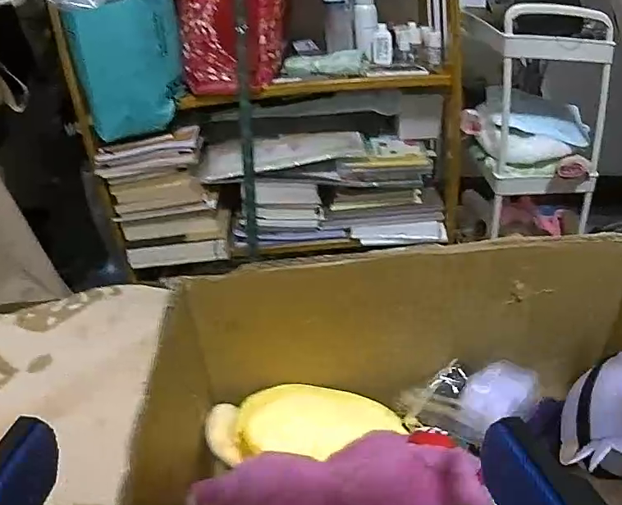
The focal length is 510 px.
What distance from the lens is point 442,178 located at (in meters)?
0.972

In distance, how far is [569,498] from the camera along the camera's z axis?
7.4 cm

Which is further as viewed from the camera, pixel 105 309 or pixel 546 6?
pixel 546 6

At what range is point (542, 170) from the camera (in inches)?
30.27

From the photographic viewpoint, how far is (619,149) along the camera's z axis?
117.3 centimetres

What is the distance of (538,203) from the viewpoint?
1141 mm

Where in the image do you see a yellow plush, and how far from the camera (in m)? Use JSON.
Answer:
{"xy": [319, 422], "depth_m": 0.220}

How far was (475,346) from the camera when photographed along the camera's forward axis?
0.258 m

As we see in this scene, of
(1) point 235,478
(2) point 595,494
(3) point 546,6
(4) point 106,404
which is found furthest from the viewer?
(3) point 546,6

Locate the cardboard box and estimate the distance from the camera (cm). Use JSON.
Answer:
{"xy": [385, 316], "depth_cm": 24.1}

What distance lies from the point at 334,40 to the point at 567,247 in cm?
77.1

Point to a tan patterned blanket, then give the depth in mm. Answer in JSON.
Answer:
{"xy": [16, 398], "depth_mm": 305}

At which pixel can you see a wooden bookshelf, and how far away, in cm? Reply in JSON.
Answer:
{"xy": [278, 86], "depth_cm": 84.0}

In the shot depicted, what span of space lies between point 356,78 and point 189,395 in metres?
0.740

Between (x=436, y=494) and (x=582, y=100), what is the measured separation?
3.880 feet

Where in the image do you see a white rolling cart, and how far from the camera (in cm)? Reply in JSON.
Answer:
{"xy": [545, 127], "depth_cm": 78.4}

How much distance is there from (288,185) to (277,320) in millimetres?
748

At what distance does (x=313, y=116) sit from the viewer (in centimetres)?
94.9

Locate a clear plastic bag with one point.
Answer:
(475,398)

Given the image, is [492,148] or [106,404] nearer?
[106,404]

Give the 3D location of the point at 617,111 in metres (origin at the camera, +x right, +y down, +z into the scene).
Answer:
(0.806, -0.374, 1.113)

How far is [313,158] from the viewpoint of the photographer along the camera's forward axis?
935mm

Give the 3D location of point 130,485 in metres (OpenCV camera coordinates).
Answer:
(-0.053, 0.070, 0.133)
